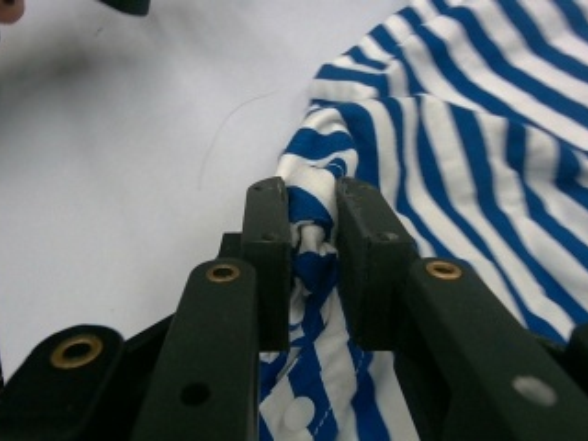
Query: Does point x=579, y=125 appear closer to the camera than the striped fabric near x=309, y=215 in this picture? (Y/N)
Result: N
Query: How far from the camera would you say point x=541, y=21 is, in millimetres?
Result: 192
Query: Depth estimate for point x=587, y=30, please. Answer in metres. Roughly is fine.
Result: 0.19
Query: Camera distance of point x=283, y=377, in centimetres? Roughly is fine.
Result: 12
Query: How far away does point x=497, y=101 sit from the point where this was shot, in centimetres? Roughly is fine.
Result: 19
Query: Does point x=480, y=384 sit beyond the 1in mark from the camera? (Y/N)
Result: Y
